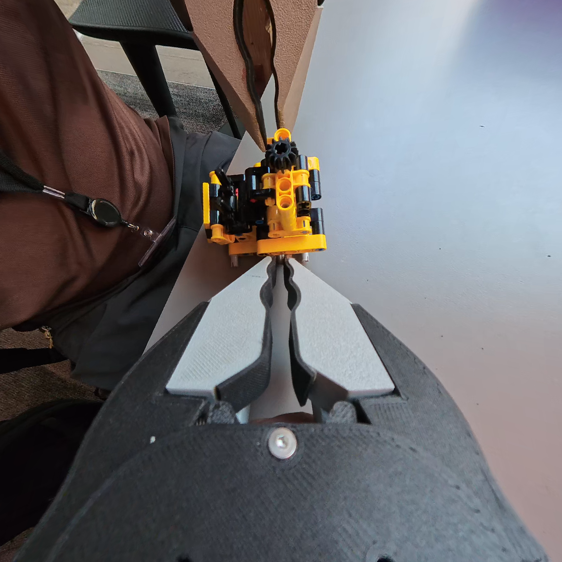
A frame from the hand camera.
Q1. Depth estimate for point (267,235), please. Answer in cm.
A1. 13.3 centimetres

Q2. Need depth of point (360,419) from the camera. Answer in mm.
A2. 60 millimetres

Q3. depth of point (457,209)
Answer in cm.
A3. 15.8 centimetres

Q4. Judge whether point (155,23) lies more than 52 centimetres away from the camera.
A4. No

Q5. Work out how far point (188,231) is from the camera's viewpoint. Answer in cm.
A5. 36.3 centimetres

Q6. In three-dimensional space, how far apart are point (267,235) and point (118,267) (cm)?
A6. 26.4 centimetres

